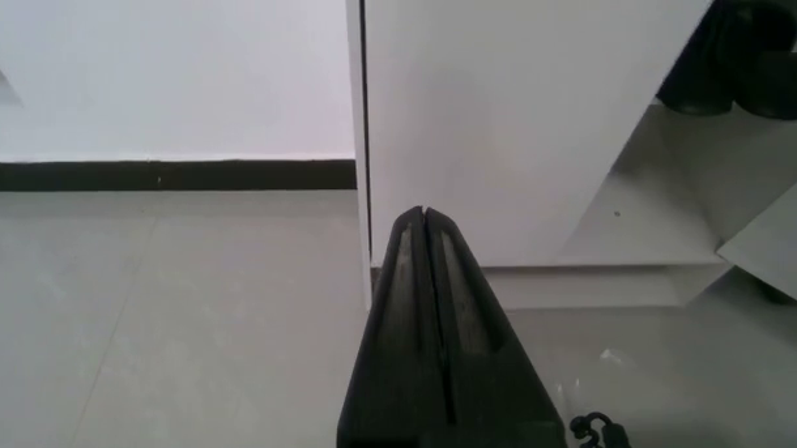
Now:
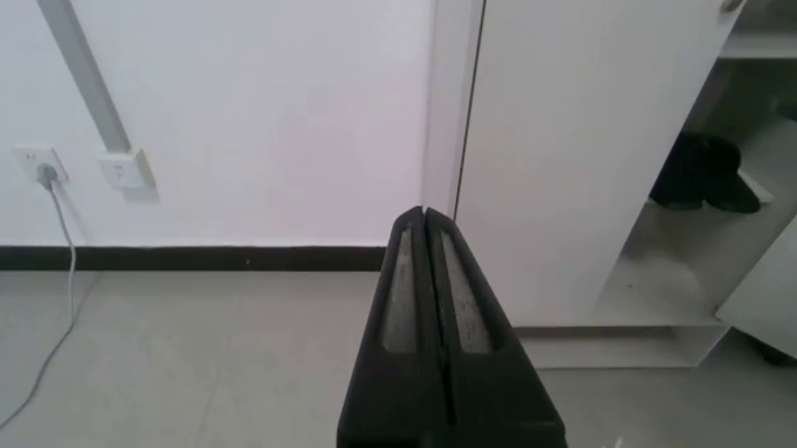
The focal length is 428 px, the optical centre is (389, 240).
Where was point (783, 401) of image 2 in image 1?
[781, 346]
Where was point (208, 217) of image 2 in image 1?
[91, 126]
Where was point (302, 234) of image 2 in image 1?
[217, 147]
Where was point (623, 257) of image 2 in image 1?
[610, 180]
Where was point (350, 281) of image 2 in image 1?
[283, 204]
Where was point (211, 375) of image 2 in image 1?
[107, 320]
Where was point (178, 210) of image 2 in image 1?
[50, 117]
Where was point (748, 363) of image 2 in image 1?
[747, 302]
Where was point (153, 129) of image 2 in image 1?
out of view
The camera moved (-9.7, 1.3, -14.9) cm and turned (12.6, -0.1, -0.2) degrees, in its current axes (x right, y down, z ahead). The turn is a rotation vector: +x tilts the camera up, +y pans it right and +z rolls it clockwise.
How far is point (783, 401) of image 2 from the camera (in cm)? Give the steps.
Match in image 1: (781, 346)
Lens distortion: small
Without the rotation = (781, 346) rotated by (-12.6, 0.1, 0.2) degrees = (815, 455)
Shift in y = 455 - 401 = 54 px
Pixels from centre = 455 - 240 = 215 px
Depth = (focal length * move down - pixels from centre * move ahead) / shift = (428 * 1.3 - 215 * (-14.9)) / 54 = (556.4 - (-3203.5)) / 54 = 3759.9 / 54 = 69.6 cm
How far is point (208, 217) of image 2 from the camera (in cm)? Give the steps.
Match in image 1: (91, 126)
Lens distortion: small
Without the rotation = (91, 126) rotated by (-12.6, 0.1, 0.2) degrees = (102, 222)
Shift in x = 102 - 208 = -106 px
Pixels from centre = 102 - 389 = -287 px
Depth = (focal length * move right - pixels from centre * move ahead) / shift = (428 * (-9.7) - (-287) * (-14.9)) / (-106) = (-4151.6 - 4276.3) / (-106) = -8427.9 / (-106) = 79.5 cm
